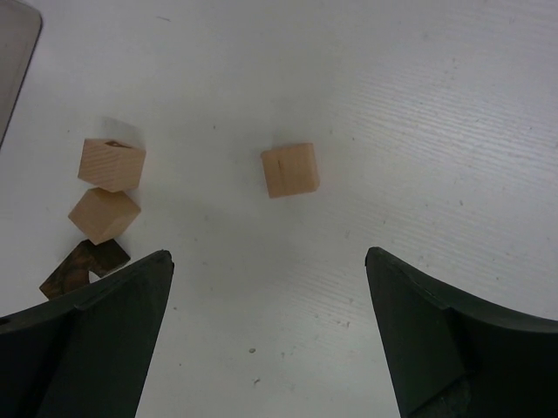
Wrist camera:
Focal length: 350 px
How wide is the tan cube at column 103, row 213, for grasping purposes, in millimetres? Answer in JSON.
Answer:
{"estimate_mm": 40}
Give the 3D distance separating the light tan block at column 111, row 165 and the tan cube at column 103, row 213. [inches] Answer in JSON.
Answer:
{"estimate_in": 1.4}
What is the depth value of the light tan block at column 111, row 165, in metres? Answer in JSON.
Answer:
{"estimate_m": 0.231}
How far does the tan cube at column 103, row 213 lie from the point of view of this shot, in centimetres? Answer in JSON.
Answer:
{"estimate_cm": 23.9}
